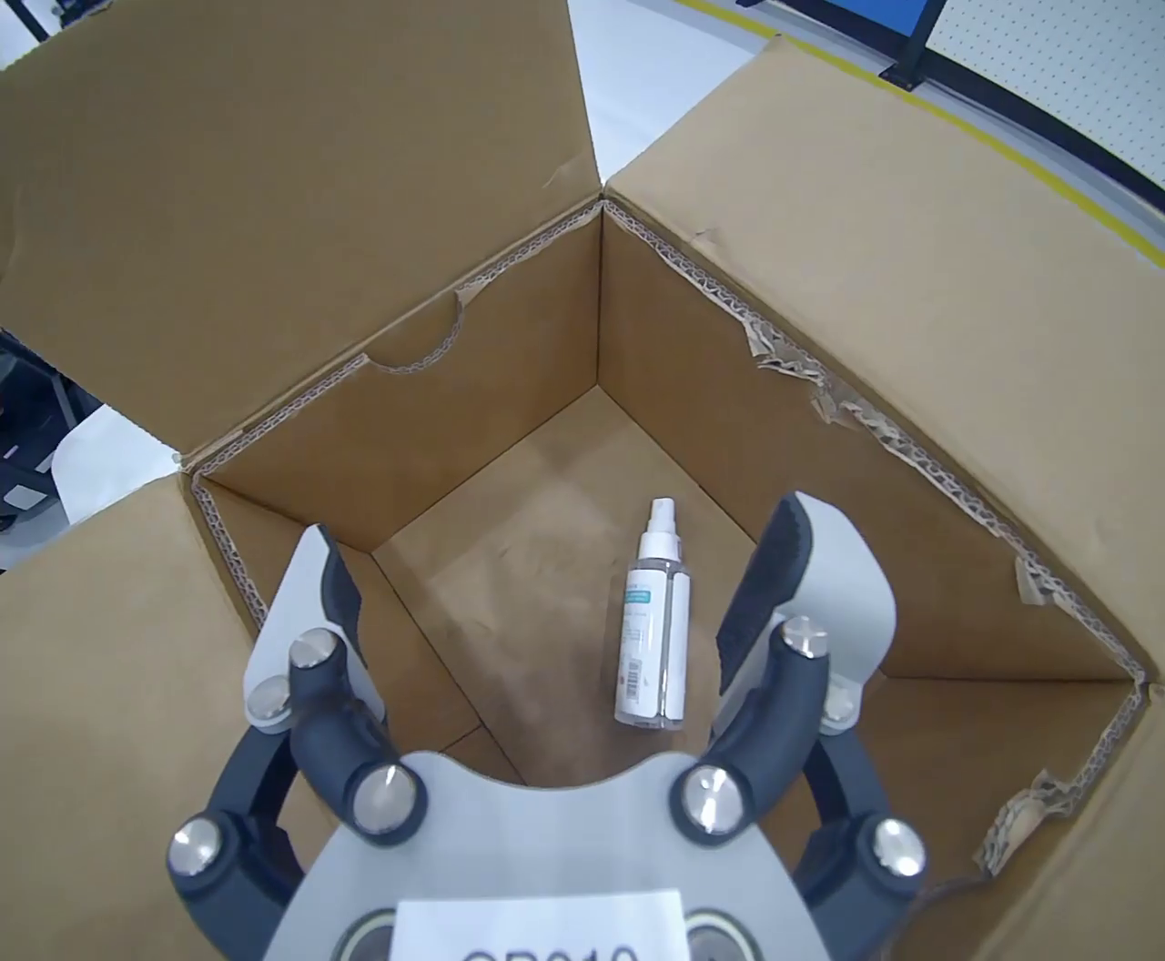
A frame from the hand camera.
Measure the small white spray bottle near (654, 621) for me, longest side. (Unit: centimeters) I'd put the small white spray bottle near (654, 621) at 13.2 cm.
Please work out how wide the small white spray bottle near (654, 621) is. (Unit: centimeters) Best guess: 3.9 cm.
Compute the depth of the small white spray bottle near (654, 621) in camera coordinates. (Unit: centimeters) 25.3 cm, roughly.
